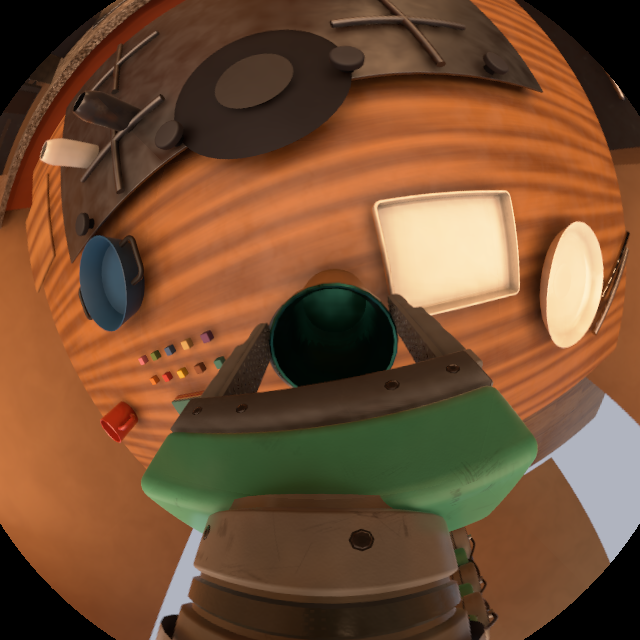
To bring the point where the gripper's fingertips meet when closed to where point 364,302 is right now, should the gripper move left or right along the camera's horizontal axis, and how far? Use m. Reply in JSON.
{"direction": "right", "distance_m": 0.051}

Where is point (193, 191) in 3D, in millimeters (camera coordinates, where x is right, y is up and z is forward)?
(-194, 197, 275)

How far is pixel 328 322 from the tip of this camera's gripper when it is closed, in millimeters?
124

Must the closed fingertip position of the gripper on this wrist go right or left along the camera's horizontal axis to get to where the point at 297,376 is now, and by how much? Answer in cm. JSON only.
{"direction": "left", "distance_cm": 2.7}

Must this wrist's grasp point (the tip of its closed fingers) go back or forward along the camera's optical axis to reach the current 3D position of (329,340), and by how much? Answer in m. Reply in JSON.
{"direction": "forward", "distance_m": 0.102}

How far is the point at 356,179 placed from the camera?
10.27 inches

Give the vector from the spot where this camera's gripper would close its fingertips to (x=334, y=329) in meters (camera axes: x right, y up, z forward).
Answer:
(0.012, -0.011, 0.127)

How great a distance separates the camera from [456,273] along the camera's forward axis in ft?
0.943

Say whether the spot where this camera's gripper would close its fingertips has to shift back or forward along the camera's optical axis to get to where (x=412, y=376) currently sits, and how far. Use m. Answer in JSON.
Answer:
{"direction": "back", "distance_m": 0.119}

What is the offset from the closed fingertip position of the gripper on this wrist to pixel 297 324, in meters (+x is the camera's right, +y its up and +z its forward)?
(-0.032, -0.003, 0.067)

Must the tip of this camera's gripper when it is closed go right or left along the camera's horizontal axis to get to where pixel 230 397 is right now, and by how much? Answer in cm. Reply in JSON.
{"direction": "left", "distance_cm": 4.2}

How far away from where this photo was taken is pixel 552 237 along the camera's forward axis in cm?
24.5

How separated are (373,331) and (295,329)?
81 millimetres

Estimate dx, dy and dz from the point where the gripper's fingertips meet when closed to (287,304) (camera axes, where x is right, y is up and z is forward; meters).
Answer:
(-0.031, 0.013, -0.024)

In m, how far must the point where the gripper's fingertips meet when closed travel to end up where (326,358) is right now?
0.068

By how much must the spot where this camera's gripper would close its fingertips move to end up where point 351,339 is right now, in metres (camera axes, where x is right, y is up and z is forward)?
(0.031, -0.022, 0.090)

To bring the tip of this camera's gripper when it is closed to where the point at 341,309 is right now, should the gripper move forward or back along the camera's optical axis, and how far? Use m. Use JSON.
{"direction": "forward", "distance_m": 0.117}

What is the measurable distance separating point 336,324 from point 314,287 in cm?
15.8

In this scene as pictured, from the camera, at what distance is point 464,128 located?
211 mm

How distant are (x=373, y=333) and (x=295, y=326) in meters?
0.082
